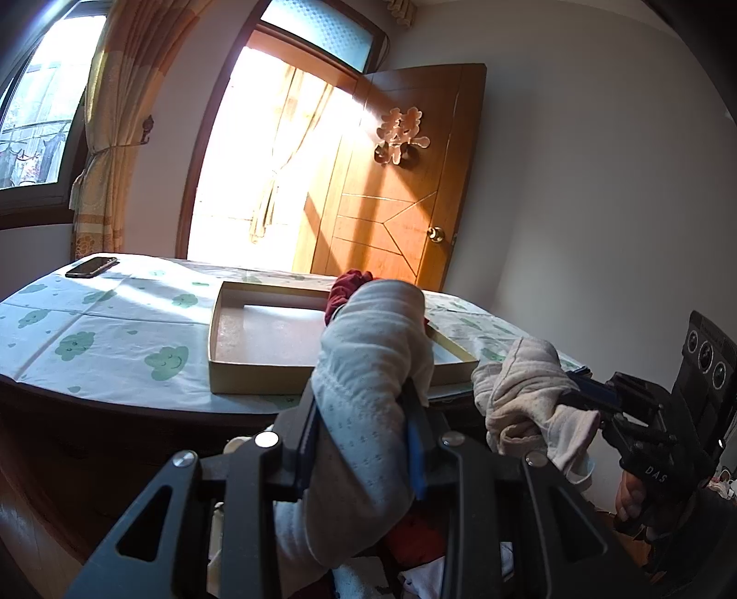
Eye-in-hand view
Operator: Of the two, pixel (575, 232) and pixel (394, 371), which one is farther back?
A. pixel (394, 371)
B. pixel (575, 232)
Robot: B. pixel (575, 232)
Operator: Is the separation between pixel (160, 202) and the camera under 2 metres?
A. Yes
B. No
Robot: A. Yes
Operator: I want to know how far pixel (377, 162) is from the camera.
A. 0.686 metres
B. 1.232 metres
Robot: B. 1.232 metres
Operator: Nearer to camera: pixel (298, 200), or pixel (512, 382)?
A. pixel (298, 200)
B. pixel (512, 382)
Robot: B. pixel (512, 382)
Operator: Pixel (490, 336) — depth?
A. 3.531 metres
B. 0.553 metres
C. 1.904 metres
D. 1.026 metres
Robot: B. 0.553 metres
